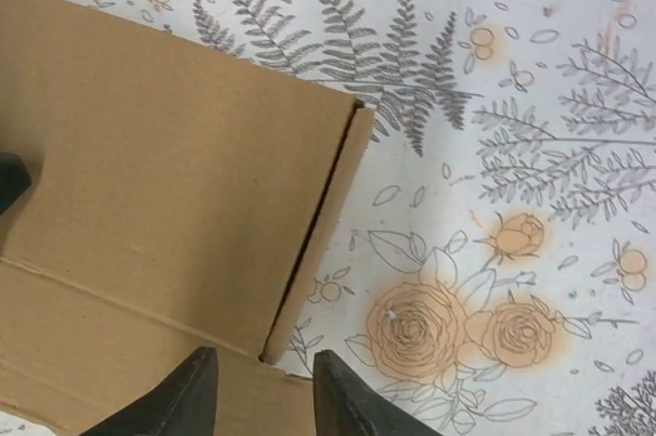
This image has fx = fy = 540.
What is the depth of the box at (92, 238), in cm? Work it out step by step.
Real span ≈ 14.2 cm
Edge pixels: (31, 420), (163, 32)
Apparent span = sqrt((163 - 31)^2 + (420 - 32)^2) = 410 px
Depth = focal length * real span / apparent span = 540 * 14.2 / 410 = 18.7 cm
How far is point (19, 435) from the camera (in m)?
0.24
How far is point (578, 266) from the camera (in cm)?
21.6
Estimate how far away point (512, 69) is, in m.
0.22
